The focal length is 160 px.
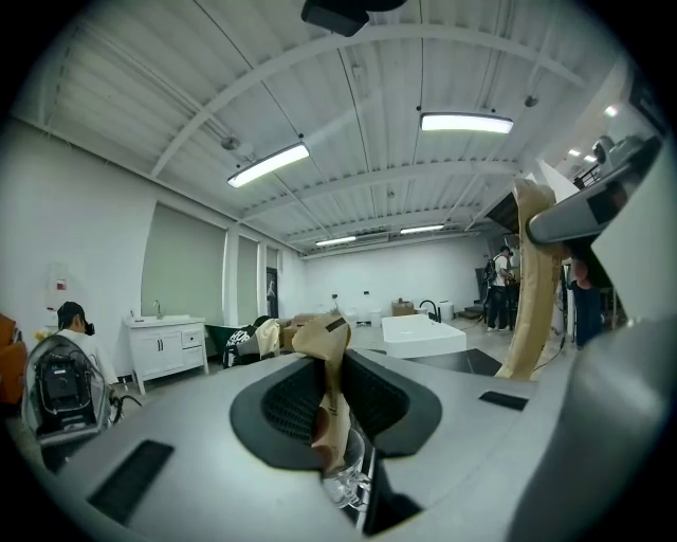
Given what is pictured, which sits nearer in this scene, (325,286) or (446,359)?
(446,359)

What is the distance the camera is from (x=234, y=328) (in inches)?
80.89

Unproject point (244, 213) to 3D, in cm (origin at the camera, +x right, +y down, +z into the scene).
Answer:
(-190.8, -122.9, 299.9)

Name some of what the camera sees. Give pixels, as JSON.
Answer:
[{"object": "clear cup", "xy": [346, 482]}]

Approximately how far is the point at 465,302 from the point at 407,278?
2.089 meters

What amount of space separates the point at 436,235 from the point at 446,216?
39.50 inches

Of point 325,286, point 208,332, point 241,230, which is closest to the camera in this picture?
point 208,332

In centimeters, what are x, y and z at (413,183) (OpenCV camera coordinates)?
(143.1, -162.8, 257.3)

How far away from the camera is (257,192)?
8.278 feet

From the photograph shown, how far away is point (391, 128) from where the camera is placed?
4.889 ft

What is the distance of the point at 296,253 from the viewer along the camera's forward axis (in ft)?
17.261

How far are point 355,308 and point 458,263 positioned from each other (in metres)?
3.533

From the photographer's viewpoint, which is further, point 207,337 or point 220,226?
point 220,226

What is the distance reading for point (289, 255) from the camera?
493.2 centimetres

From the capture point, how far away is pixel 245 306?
3346 mm

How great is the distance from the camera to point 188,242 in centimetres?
214.7

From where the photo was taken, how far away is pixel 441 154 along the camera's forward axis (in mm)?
1808

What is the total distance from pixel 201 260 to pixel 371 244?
4.283 metres
